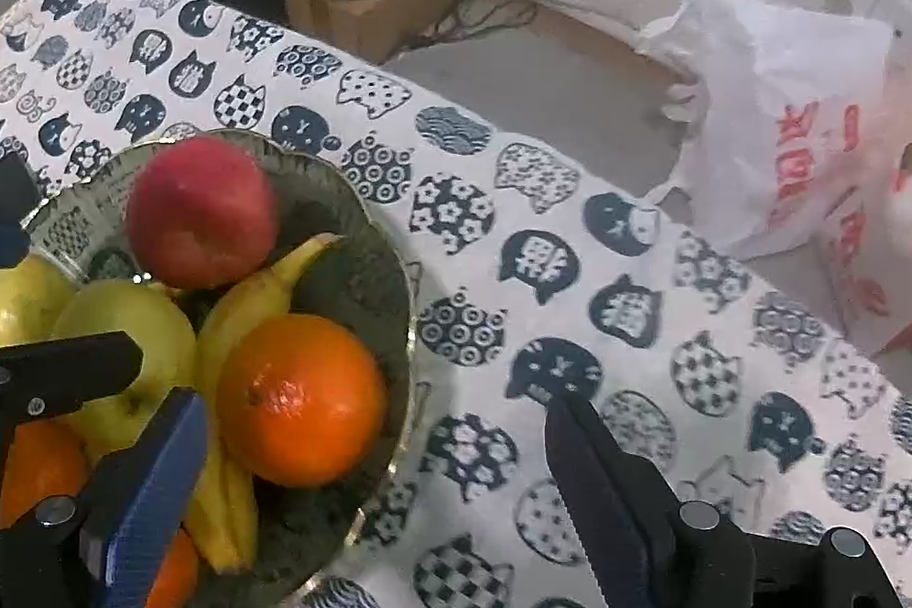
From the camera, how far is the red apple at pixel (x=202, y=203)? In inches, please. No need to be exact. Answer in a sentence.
The red apple at pixel (x=202, y=203) has a depth from the camera of 9 in.
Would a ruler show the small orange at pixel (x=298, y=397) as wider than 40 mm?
yes
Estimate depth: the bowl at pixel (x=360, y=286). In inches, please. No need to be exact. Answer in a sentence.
The distance between the lens and the bowl at pixel (x=360, y=286) is 9 in.
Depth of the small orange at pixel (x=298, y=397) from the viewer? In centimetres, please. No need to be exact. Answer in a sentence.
The small orange at pixel (x=298, y=397) appears at a camera distance of 19 cm.
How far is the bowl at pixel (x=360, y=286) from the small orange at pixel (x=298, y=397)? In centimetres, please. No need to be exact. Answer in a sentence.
The distance from the bowl at pixel (x=360, y=286) to the small orange at pixel (x=298, y=397) is 6 cm.
